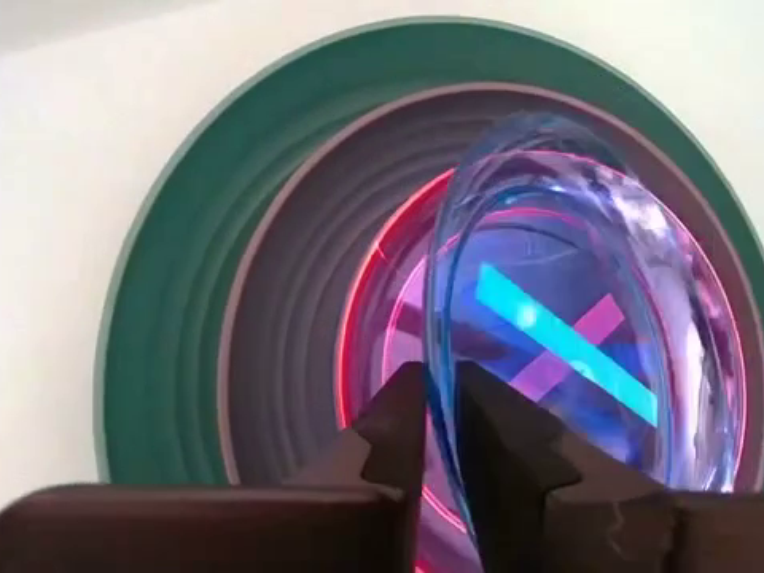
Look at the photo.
Which direction along the image's vertical axis must the gripper shift to point at the translucent cyan plate at <537, 276>? Tell me briefly.
The answer is up.
Measure the sideways offset of the translucent cyan plate at <537, 276> from the jaws. A rough figure will do. Tell me briefly.
About 1 inch right.
Along the gripper's pointing direction, would the translucent cyan plate at <537, 276> lie beyond a 2 inches advance?
No
